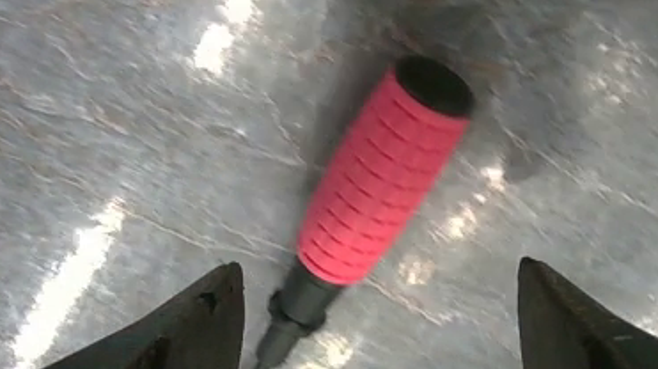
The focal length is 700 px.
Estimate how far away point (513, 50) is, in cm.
15.3
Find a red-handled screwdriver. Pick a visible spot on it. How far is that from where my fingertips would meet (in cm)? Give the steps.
Where the fingertips would meet: pixel (378, 285), depth ~ 14.9 cm
Red-handled screwdriver: pixel (383, 169), depth ~ 14.7 cm
Forward = object depth - fingertip depth = 14.7 - 14.9 = -0.2 cm
Right of the fingertips ~ 0.1 cm
Down from the fingertips ~ -2.5 cm
Distance = sqrt(forward**2 + right**2 + down**2) = sqrt((-0.2)**2 + 0.1**2 + (-2.5)**2) = 2.5 cm
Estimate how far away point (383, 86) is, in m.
0.145
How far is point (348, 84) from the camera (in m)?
0.160
